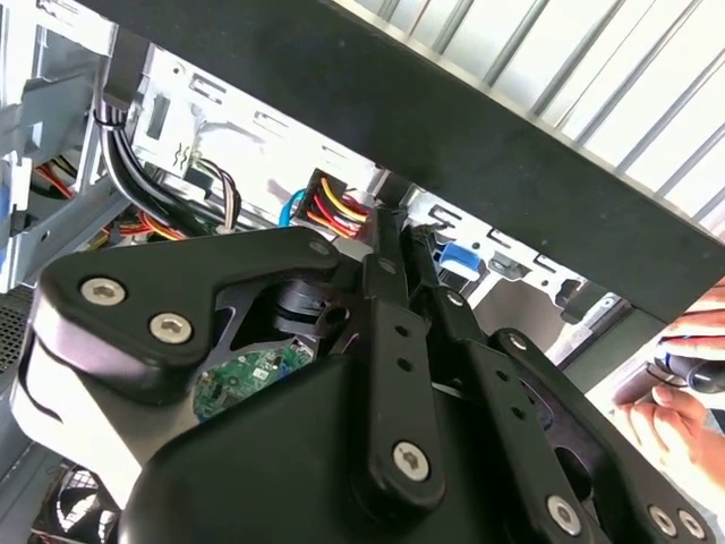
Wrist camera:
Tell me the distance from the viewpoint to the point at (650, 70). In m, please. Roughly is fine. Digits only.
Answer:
0.29
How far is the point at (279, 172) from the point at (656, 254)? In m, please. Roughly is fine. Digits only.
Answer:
0.25
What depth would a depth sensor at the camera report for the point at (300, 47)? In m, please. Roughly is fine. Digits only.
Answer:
0.13
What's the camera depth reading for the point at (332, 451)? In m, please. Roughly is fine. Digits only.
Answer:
0.07
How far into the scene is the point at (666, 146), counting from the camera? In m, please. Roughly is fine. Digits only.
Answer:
0.32
